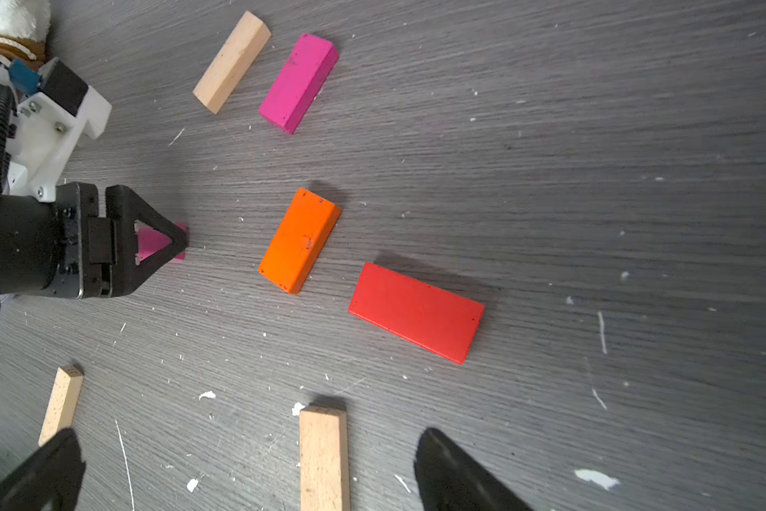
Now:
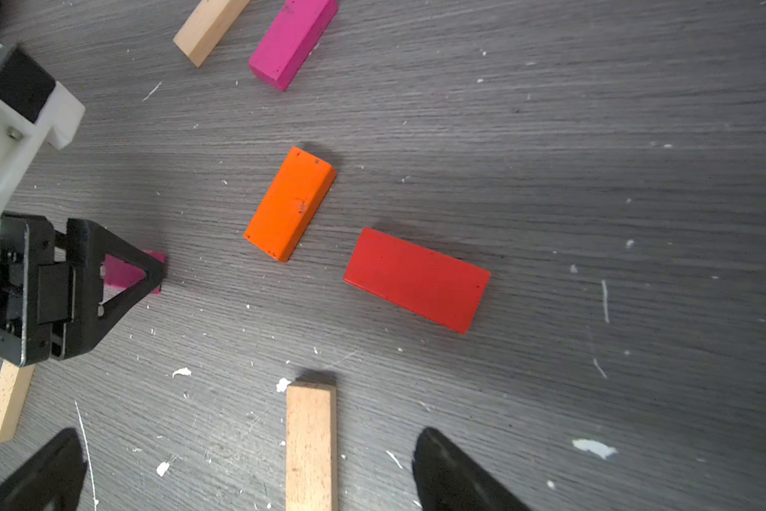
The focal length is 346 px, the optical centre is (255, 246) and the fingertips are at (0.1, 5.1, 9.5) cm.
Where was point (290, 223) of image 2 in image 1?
[299, 258]
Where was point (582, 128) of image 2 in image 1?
[573, 163]
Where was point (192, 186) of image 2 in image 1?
[212, 223]
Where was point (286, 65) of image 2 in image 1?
[293, 111]
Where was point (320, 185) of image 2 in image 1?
[325, 222]
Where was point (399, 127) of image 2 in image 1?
[398, 165]
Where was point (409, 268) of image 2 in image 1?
[408, 300]
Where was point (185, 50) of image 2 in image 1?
[203, 99]
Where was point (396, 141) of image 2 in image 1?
[396, 178]
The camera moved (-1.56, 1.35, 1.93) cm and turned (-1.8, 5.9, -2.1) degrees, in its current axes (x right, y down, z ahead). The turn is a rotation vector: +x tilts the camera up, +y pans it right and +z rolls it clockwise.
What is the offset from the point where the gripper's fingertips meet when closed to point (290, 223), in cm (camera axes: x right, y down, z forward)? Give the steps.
In image 1: (299, 258)
Lens distortion: small
With the camera's turn undone = (299, 258) rotated by (1.8, -5.9, 2.1) degrees = (263, 248)
Disparity in x = 263 - 290 = -27 px
Pixels from centre = 263 - 255 = 8 px
Depth = (focal length * move right - pixels from centre * move ahead) / disparity = (346 * (-1.56) - 8 * 1.93) / (-27) = (-539.76 - 15.44) / (-27) = -555.2 / (-27) = 20.6 cm
Right of the camera = (x - centre x) * depth / focal length = (290 - 255) * 20.6 / 346 = 2.1 cm
Down from the camera = (y - centre y) * depth / focal length = (223 - 246) * 20.6 / 346 = -1.4 cm
From the fingertips = (right, down, depth) - fingertips = (2.1, -1.4, 20.6) - (0.1, 5.1, 9.5) = (2.0, -6.5, 11.1) cm
If I closed now, would that point be between the fingertips? no
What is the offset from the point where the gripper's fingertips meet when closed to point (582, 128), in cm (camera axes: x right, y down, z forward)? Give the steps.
In image 1: (573, 163)
Lens distortion: small
With the camera's turn undone = (573, 163) rotated by (1.8, -5.9, 2.1) degrees = (517, 169)
Disparity in x = 517 - 582 = -65 px
Pixels from centre = 517 - 255 = 262 px
Depth = (focal length * move right - pixels from centre * move ahead) / disparity = (346 * (-1.56) - 262 * 1.93) / (-65) = (-539.76 - 505.66) / (-65) = -1045.42 / (-65) = 16.1 cm
Right of the camera ~ 15.3 cm
Down from the camera ~ -5.1 cm
From the fingertips = (right, down, depth) - fingertips = (15.3, -5.1, 16.1) - (0.1, 5.1, 9.5) = (15.2, -10.2, 6.6) cm
If I closed now, would that point be between the fingertips? no
